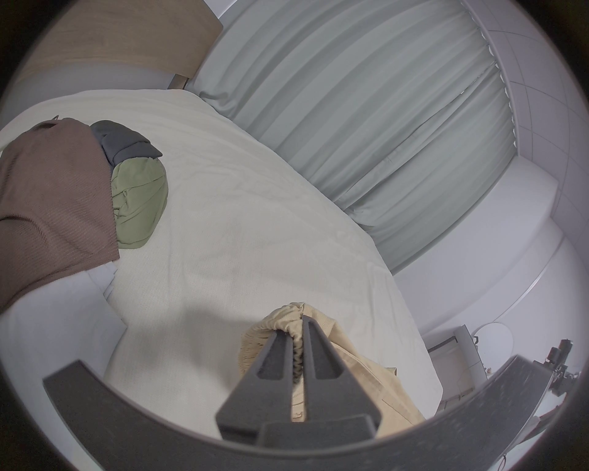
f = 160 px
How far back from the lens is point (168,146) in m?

0.280 m

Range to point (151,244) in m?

0.161 m

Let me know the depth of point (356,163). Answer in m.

1.101 m

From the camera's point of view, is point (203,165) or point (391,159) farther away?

Point (391,159)

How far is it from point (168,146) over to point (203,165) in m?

0.099 m

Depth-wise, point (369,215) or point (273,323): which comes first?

Point (273,323)

